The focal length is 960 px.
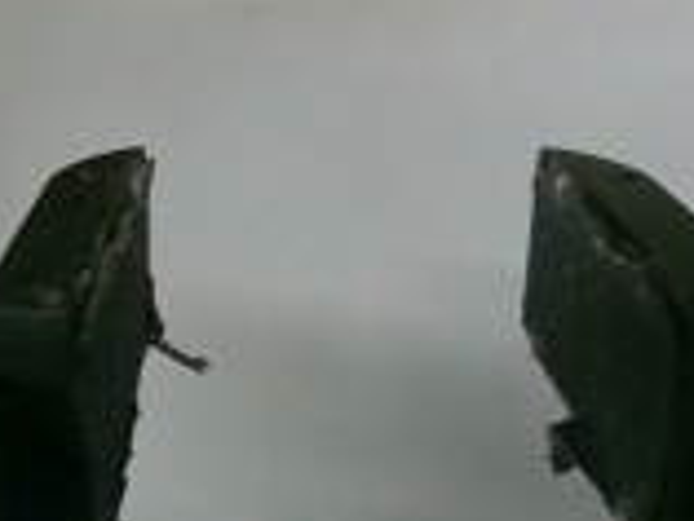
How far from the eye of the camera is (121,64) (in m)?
0.204

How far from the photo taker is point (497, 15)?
187 mm

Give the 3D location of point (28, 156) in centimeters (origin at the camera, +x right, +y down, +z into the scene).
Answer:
(-6.7, -2.2, 19.4)

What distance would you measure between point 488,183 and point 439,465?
0.050m

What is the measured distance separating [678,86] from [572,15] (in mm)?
26

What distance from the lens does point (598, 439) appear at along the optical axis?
91 millimetres

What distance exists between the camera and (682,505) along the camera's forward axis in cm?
8.0

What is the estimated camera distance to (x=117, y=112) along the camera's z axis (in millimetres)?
196

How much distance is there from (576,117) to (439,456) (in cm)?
6.5

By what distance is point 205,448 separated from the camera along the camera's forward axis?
0.495 ft

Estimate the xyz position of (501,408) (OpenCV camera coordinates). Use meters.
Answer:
(0.022, 0.021, 0.145)

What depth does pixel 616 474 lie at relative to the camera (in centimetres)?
8.7

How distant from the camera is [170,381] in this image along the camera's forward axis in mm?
159

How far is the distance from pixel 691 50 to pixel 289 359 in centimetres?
8.9

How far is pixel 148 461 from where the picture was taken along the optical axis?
152 mm

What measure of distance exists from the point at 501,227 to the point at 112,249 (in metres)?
0.090

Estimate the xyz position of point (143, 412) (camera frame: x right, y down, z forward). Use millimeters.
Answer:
(-33, 25, 156)

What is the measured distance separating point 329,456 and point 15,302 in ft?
0.268
